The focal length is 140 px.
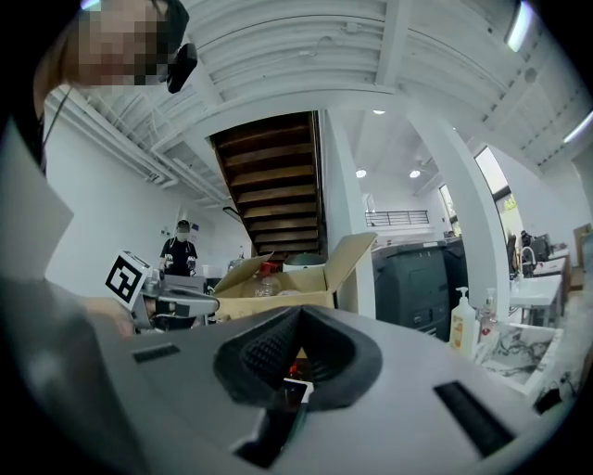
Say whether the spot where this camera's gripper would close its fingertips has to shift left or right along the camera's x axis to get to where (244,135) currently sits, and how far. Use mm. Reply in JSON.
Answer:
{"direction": "left", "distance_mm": 672}

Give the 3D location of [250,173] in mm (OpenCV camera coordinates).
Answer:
(-705, -877, 1797)

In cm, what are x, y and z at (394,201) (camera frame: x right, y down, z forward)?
(392.6, -141.9, 514.5)

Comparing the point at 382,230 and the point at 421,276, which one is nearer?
the point at 421,276

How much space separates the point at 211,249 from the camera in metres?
2.93

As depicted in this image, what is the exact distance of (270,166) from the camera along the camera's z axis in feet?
5.64

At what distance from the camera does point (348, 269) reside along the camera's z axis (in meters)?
0.46

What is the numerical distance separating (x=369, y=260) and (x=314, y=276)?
44.1cm

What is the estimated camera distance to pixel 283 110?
1093 mm

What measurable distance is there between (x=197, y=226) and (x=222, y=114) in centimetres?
235.2

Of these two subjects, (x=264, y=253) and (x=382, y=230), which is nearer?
(x=264, y=253)

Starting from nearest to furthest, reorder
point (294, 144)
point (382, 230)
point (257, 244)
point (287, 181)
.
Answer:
1. point (294, 144)
2. point (287, 181)
3. point (257, 244)
4. point (382, 230)

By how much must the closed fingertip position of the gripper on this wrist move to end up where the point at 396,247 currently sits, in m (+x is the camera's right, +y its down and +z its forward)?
(0.612, 0.022, 0.678)

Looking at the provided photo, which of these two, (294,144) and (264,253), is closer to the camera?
(294,144)

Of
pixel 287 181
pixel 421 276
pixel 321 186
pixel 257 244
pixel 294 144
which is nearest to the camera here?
pixel 421 276

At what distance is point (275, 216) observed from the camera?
7.563 feet

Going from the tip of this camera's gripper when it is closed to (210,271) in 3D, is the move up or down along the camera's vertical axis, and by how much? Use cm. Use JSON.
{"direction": "down", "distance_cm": 21.1}

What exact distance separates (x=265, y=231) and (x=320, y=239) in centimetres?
100.3

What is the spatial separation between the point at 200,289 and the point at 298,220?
1.76 m

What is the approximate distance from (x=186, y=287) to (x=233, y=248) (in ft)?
8.09

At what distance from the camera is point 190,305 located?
0.17 metres

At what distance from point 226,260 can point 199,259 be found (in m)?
0.67

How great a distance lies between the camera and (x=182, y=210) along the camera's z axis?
7.225ft

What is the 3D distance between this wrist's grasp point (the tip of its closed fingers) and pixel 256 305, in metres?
0.47

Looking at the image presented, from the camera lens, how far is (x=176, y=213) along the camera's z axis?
2.08 m

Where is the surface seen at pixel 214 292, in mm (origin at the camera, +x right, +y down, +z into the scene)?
(-403, 267, 562)

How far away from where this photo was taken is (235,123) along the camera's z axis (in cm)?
115.9
